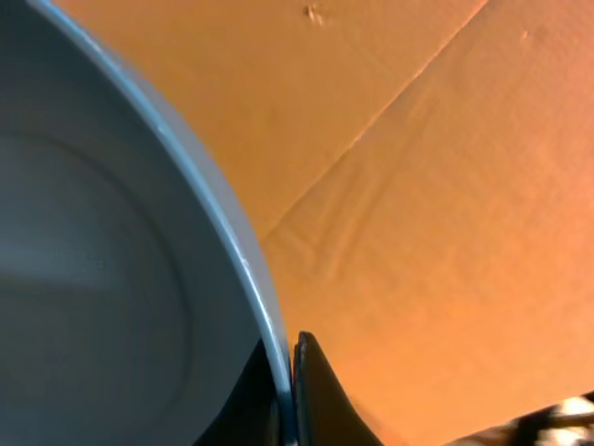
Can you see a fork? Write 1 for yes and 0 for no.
0
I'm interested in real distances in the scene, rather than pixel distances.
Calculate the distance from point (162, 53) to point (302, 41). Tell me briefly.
My estimate is 6.3 in.
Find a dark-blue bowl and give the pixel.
(48, 249)
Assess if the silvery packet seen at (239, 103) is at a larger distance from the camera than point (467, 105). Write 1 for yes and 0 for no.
I don't see a silvery packet.
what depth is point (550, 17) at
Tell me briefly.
Roughly 12.9 in from the viewpoint.
